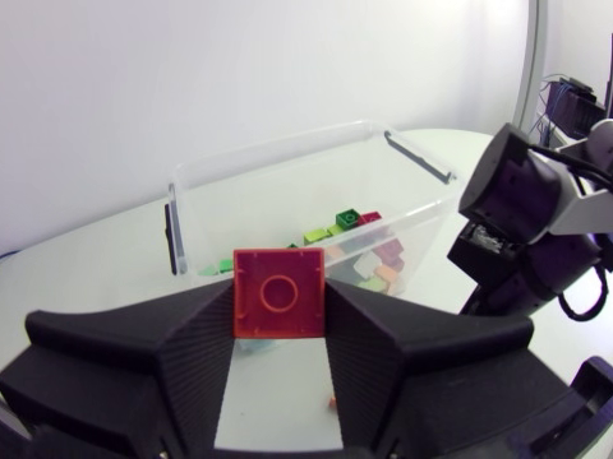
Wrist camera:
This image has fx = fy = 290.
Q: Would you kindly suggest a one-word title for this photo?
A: Sorting
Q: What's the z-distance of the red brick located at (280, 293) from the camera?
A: 9.8 centimeters.
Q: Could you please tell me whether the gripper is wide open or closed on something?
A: Closed on a block
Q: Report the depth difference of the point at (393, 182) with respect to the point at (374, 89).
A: -28.2 centimeters.
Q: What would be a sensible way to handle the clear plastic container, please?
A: Keep it upright
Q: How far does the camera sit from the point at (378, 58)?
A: 60.5 centimeters.
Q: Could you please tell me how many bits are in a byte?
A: Eight bits
